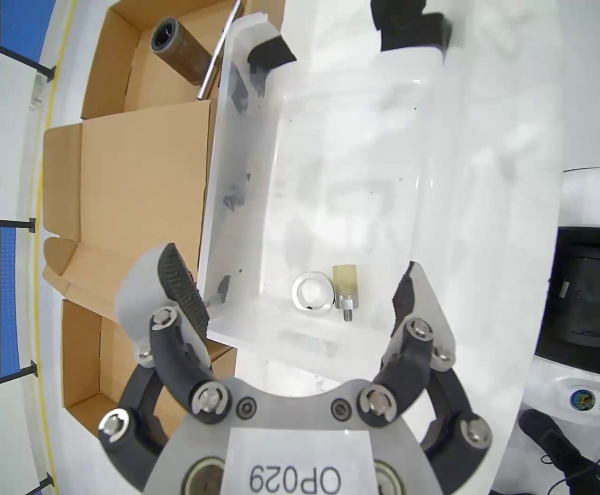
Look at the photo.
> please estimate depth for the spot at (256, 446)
2.0 inches
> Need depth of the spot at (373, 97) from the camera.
9.5 inches
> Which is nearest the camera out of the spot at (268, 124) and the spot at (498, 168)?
The spot at (498, 168)
